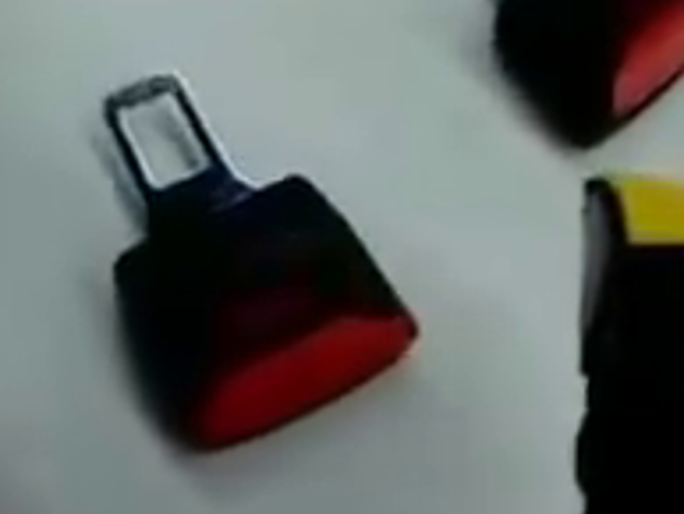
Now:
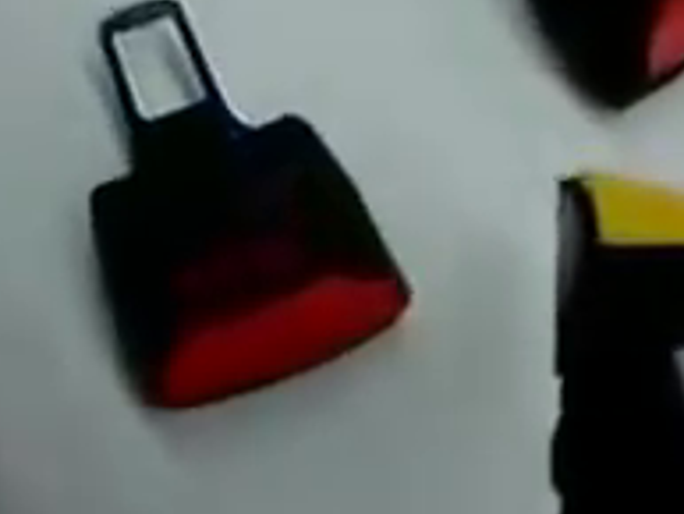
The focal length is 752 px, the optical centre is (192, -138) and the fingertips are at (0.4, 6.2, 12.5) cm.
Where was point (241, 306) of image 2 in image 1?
[261, 350]
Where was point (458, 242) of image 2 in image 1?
[449, 288]
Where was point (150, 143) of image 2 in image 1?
[162, 210]
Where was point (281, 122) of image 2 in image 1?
[285, 182]
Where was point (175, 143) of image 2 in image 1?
[185, 208]
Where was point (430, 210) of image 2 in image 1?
[423, 260]
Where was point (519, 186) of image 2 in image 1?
[499, 233]
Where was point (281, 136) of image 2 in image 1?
[285, 194]
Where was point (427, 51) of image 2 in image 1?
[406, 110]
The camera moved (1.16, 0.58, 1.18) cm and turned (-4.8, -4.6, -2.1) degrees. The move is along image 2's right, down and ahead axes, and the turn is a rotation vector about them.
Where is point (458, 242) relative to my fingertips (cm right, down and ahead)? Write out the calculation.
Match in image 1: (449, 288)
Lens distortion: too large to triangulate
Depth ≈ 13.3 cm
Right of the camera ≈ 5.5 cm
Down from the camera ≈ 7.8 cm
From the fingertips = (right, down, depth) - fingertips = (5.5, 7.8, 13.3) - (0.4, 6.2, 12.5) = (5.1, 1.6, 0.8) cm
If I closed now, would that point be between the fingertips? no
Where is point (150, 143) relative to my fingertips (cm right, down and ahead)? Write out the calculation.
Match in image 1: (162, 210)
Lens distortion: large, but it mostly cancels out here
Without the rotation = (162, 210) rotated by (4.8, 4.6, 2.1) degrees = (211, 136)
Disparity in x = 211 - 150 = 61 px
Pixels from centre = 211 - 192 = 19 px
Depth = (focal length × move right - pixels from centre × move ahead) / disparity = (752 × 1.16 - 19 × 1.18) / 61 = (872.32 - 22.42) / 61 = 849.9 / 61 = 13.9 cm
Right of the camera ≈ -0.8 cm
Down from the camera ≈ 5.5 cm
From the fingertips = (right, down, depth) - fingertips = (-0.8, 5.5, 13.9) - (0.4, 6.2, 12.5) = (-1.2, -0.7, 1.4) cm
If I closed now, would that point be between the fingertips? maybe
